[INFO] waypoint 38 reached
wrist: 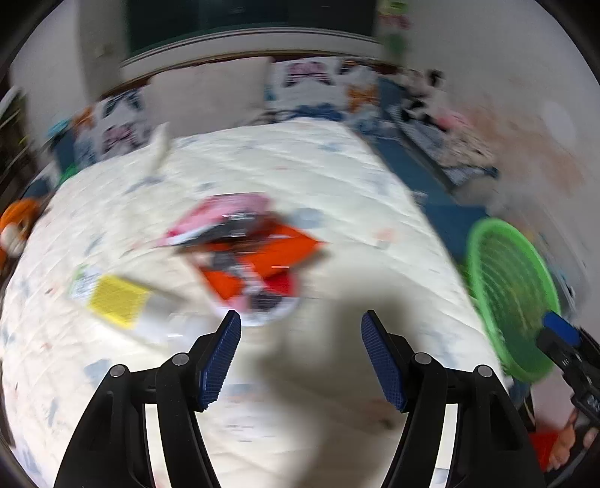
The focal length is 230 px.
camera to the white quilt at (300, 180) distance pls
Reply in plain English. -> The distance between the lens and the white quilt at (300, 180) is 0.310 metres.
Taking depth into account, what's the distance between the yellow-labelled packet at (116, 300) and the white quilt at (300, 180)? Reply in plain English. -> distance from the yellow-labelled packet at (116, 300) to the white quilt at (300, 180) is roughly 0.265 metres
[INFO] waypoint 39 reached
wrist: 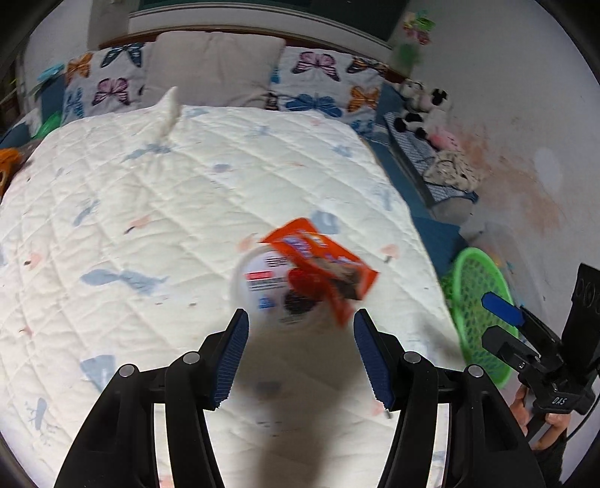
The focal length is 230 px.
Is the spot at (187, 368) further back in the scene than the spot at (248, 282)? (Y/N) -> N
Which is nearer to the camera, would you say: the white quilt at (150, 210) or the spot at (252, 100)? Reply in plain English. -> Of the two, the white quilt at (150, 210) and the spot at (252, 100), the one nearest the camera is the white quilt at (150, 210).
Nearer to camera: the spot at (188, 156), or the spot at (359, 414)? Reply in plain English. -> In the depth comparison of the spot at (188, 156) and the spot at (359, 414), the closer one is the spot at (359, 414).
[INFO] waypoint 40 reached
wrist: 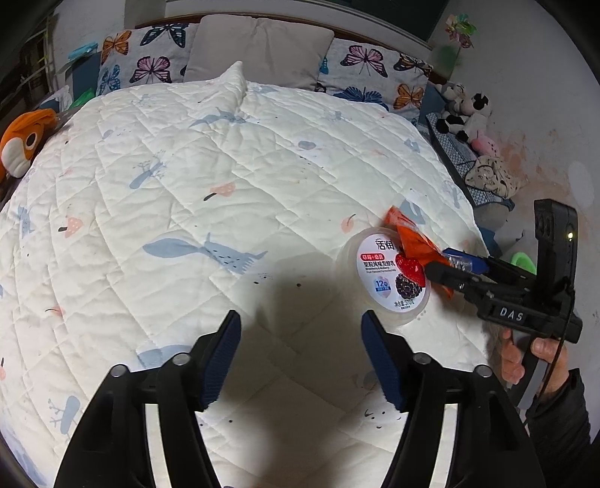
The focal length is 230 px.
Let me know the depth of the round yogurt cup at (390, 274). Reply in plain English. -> Measured from the camera, the round yogurt cup at (390, 274) is 0.180 metres away.
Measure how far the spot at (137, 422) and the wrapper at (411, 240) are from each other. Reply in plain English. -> The vector from the spot at (137, 422) to the wrapper at (411, 240) has a length of 0.211 metres.
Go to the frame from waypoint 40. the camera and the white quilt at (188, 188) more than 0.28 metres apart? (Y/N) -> N
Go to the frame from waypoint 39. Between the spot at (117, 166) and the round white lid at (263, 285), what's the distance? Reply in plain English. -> Going straight from the spot at (117, 166) to the round white lid at (263, 285) covers 0.266 metres.
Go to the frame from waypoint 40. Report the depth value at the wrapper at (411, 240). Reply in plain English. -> The distance between the lens and the wrapper at (411, 240) is 0.180 metres.
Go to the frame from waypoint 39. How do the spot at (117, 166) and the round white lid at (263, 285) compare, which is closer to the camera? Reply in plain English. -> For the spot at (117, 166) versus the round white lid at (263, 285), closer to the camera is the round white lid at (263, 285).
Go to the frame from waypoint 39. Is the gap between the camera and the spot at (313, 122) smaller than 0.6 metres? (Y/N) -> Y
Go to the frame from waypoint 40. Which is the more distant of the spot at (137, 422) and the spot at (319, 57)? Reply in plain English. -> Of the spot at (137, 422) and the spot at (319, 57), the one sitting further away is the spot at (319, 57).
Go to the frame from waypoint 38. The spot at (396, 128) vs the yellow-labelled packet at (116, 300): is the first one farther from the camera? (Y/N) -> Y
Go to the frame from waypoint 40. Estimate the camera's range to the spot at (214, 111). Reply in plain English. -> The distance from the camera to the spot at (214, 111) is 0.246 metres.
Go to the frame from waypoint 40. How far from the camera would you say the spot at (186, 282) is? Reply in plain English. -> The spot at (186, 282) sits 0.157 metres from the camera.
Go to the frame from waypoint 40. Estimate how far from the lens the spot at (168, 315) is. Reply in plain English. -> The spot at (168, 315) lies at roughly 0.142 metres from the camera.
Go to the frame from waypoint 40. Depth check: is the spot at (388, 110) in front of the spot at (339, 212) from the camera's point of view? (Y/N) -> N
